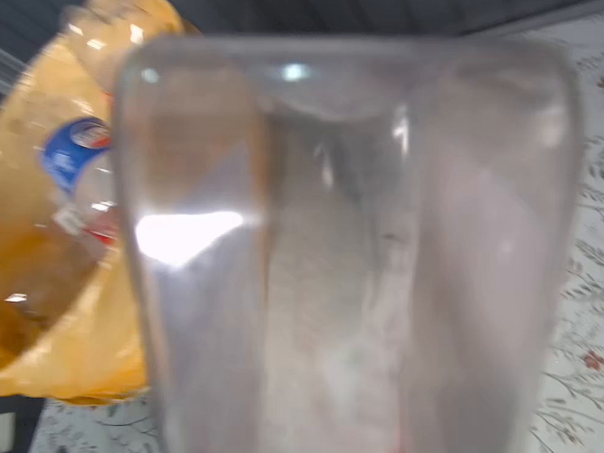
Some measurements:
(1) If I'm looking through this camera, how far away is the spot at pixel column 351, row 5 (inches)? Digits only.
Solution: 19.5
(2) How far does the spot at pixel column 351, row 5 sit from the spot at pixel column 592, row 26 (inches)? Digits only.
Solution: 10.7
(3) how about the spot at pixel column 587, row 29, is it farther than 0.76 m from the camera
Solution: no
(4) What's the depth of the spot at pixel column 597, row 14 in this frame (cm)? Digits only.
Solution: 39.7
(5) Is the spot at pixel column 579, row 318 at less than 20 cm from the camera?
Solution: no
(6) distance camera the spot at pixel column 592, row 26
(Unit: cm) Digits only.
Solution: 39.2
